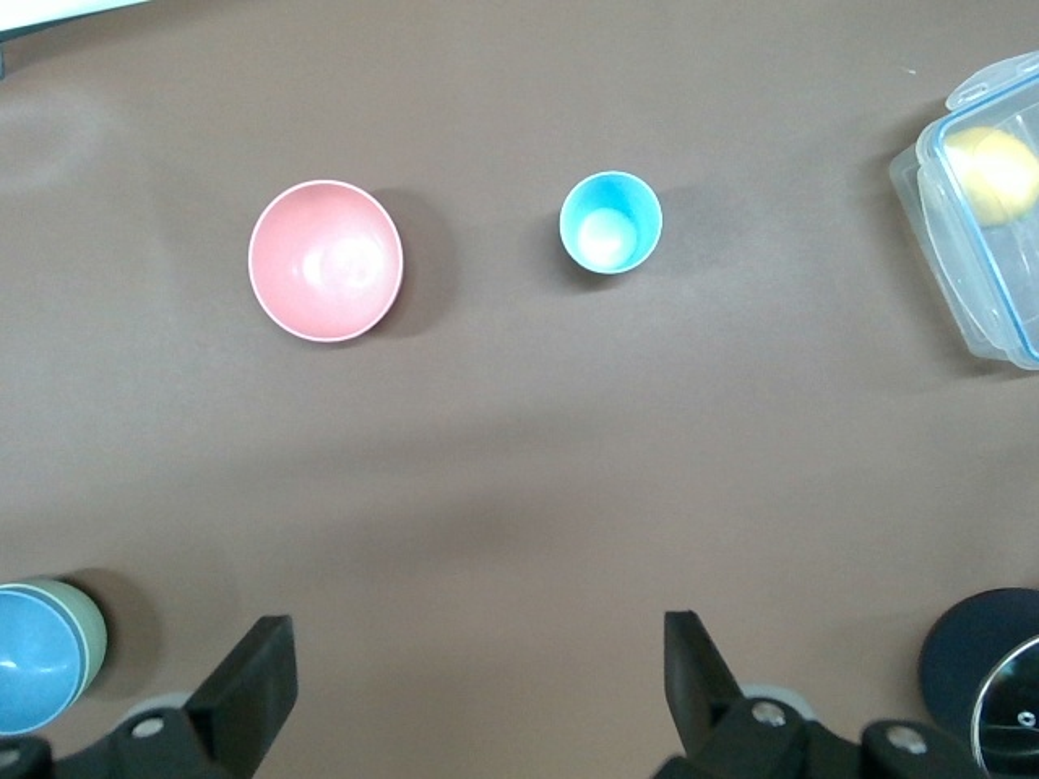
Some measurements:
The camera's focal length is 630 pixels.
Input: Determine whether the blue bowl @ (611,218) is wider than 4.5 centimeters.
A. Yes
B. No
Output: A.
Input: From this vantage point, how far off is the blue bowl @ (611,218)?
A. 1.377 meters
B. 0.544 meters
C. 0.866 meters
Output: B.
